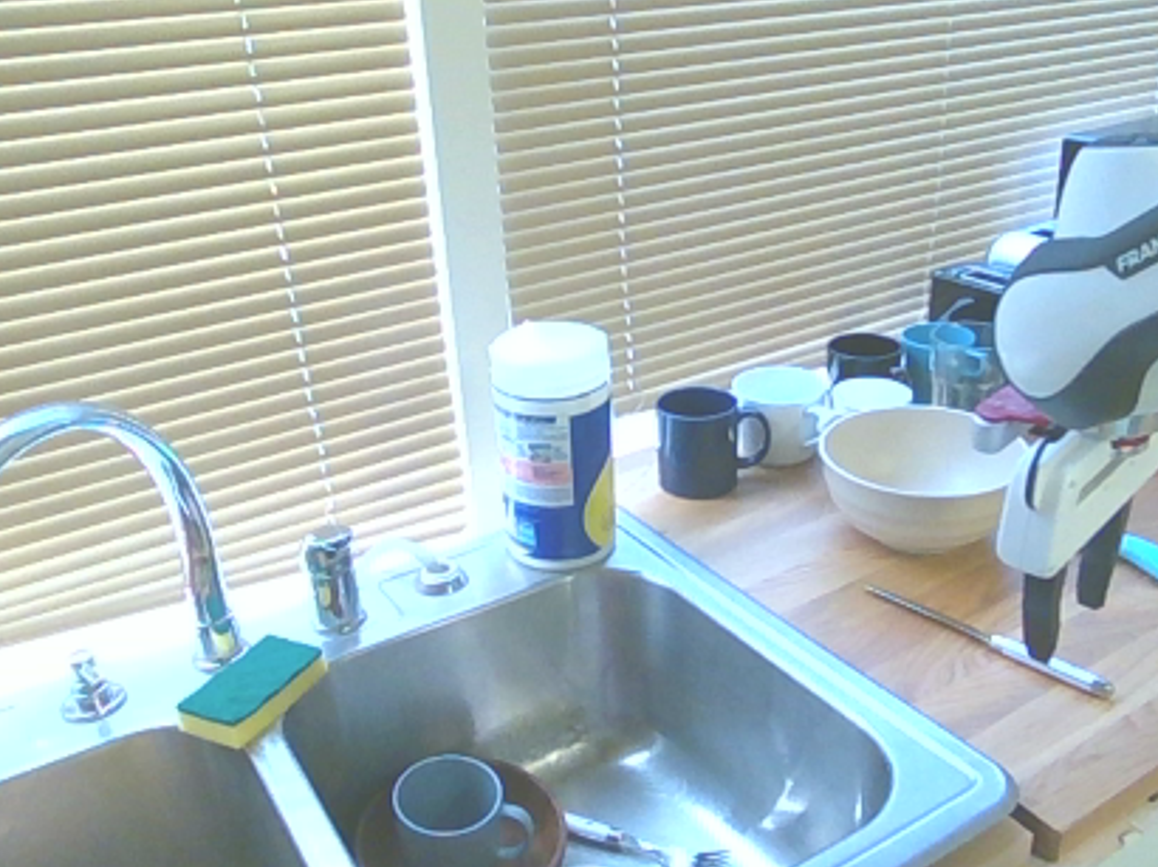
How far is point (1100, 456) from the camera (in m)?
0.693
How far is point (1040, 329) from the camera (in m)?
0.564
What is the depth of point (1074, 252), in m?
0.554
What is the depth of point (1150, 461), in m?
0.775
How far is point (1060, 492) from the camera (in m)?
0.663
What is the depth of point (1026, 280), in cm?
57.9
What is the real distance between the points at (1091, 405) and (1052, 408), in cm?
2.2
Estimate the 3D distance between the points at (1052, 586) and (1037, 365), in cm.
21.8
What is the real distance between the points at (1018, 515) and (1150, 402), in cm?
13.7
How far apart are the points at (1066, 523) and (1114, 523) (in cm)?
13.1
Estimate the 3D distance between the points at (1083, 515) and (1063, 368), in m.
0.183
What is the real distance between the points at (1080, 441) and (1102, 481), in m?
0.043
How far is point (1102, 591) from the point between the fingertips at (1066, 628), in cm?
4.3
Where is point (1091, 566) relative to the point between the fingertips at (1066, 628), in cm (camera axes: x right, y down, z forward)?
2.4, -4.3, 1.3
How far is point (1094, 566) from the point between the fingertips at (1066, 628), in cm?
5.1
